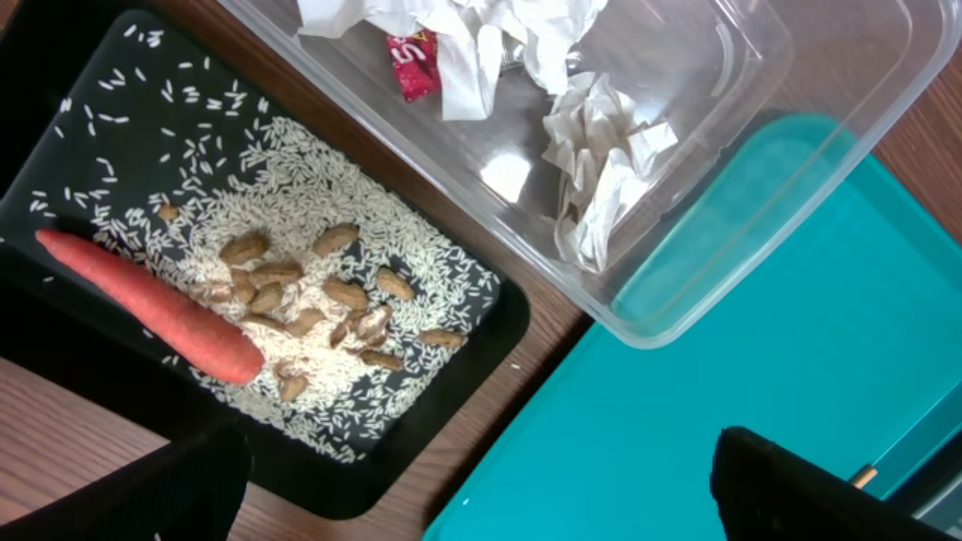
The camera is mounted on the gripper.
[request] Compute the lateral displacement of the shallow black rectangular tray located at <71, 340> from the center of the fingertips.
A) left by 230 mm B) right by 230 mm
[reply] A) left by 230 mm
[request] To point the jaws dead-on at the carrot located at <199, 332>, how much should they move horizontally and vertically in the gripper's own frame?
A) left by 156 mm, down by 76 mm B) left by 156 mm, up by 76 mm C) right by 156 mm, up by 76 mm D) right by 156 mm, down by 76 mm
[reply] A) left by 156 mm, down by 76 mm
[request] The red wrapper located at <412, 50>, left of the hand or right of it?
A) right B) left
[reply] B) left
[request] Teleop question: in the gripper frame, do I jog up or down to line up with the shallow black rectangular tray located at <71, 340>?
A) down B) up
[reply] A) down
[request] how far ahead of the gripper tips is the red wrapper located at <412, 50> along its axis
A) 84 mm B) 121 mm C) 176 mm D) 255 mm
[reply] C) 176 mm
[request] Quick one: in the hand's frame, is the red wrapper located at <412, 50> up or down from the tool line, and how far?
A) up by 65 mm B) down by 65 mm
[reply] A) up by 65 mm
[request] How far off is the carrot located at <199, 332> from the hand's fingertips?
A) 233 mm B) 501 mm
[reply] A) 233 mm
